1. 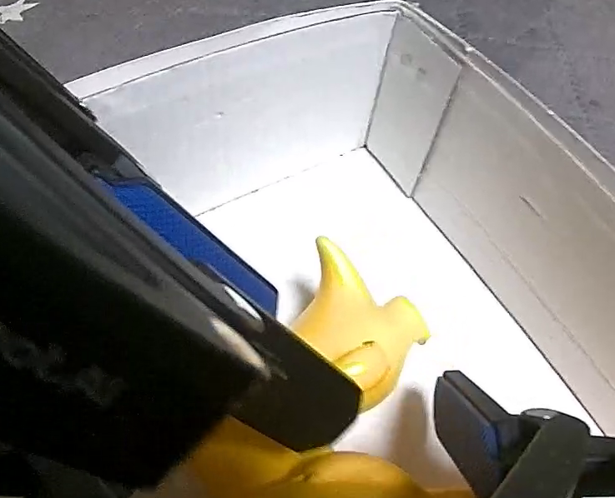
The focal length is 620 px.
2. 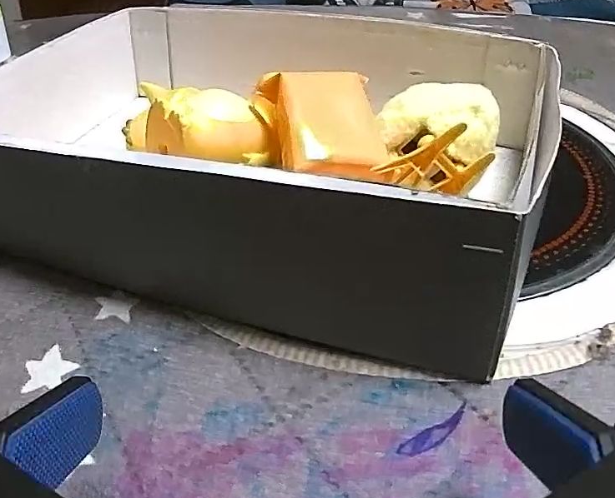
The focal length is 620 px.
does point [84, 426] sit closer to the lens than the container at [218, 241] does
Yes

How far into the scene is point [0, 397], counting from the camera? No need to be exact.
21 cm

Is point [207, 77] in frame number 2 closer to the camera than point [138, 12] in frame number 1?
No

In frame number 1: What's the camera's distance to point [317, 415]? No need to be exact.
12 cm

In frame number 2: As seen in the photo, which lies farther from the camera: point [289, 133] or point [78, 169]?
Point [289, 133]

